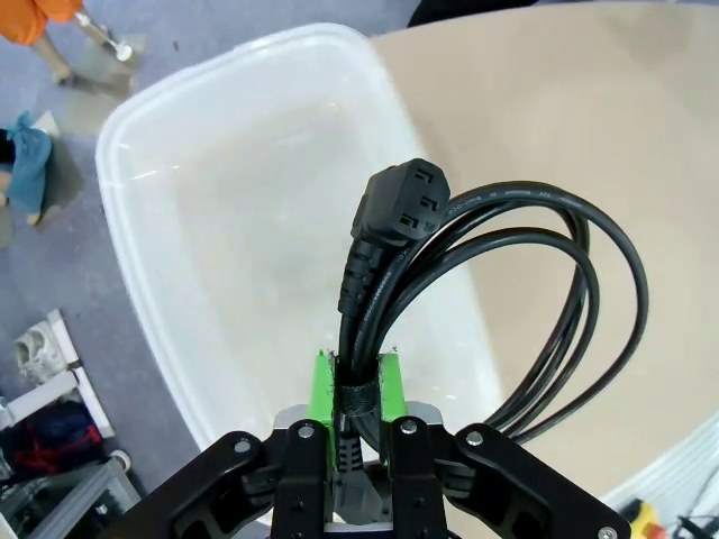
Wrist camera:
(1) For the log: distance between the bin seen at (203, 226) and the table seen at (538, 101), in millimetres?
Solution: Measured point to point, the bin seen at (203, 226) and the table seen at (538, 101) are 358 millimetres apart.
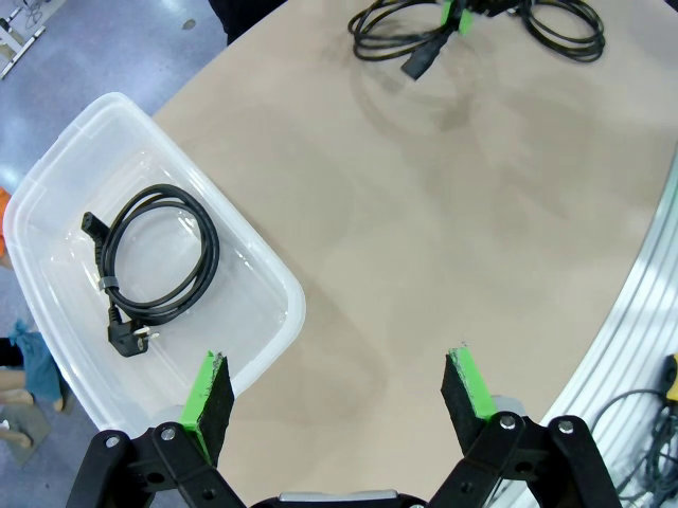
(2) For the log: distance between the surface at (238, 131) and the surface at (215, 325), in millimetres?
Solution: Measured point to point, the surface at (238, 131) and the surface at (215, 325) are 231 millimetres apart.
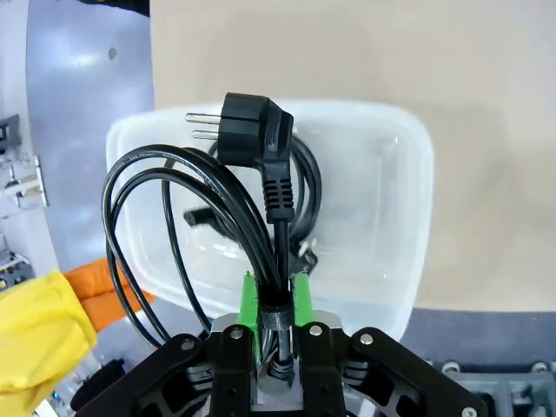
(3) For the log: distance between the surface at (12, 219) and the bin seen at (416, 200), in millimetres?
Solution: Measured point to point, the surface at (12, 219) and the bin seen at (416, 200) are 4299 millimetres apart.
